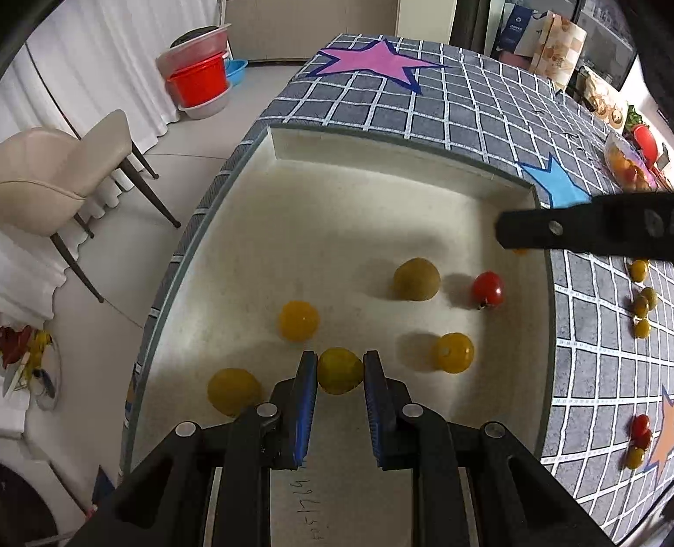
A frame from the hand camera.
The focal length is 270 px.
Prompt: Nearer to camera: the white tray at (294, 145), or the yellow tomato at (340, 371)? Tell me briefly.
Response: The yellow tomato.

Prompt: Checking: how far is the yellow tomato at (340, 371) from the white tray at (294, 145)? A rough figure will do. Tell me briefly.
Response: Straight line: 17 cm.

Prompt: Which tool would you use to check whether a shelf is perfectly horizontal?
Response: A spirit level

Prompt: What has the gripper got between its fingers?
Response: A small yellowish-green tomato

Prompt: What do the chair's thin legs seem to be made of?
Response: Black metal

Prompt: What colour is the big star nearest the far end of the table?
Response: Pink with a dark blue edge

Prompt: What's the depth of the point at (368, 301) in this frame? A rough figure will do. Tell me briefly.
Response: Somewhere near 15 cm.

